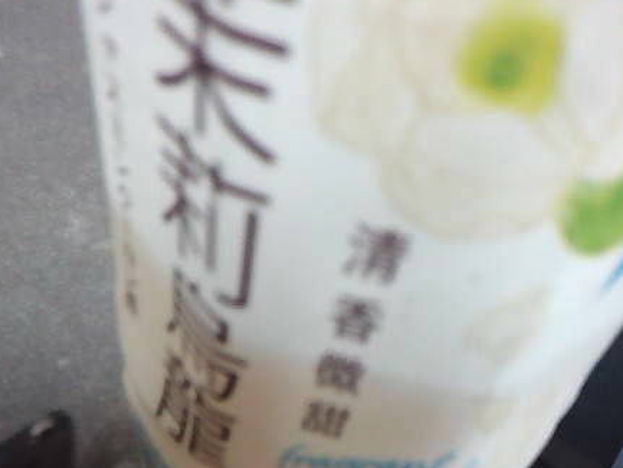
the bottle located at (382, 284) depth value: 52 mm
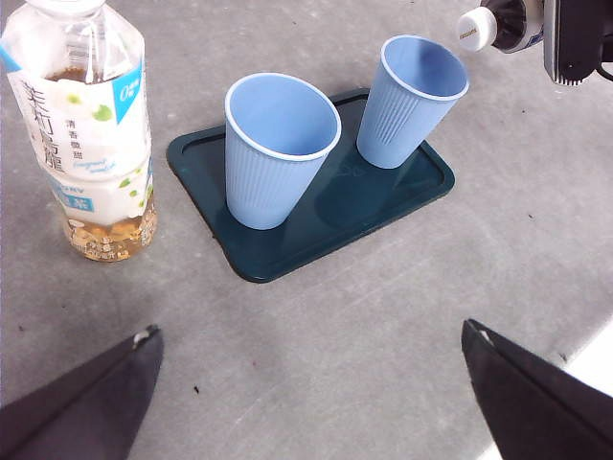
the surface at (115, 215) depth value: 283 mm
